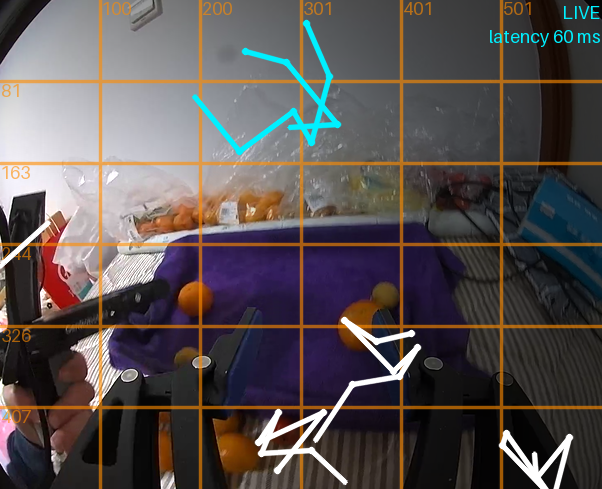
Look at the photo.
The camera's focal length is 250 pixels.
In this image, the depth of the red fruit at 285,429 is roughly 0.14 metres.
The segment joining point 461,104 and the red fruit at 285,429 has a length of 0.51 metres.
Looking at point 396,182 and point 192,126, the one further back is point 192,126.
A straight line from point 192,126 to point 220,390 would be 0.50 metres long.
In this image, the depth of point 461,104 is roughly 0.33 metres.
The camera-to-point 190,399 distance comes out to 0.06 metres.
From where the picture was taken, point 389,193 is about 0.30 metres away.
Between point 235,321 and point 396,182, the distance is 0.25 metres.
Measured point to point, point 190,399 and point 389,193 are 0.30 metres apart.
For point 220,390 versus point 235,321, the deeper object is point 235,321.
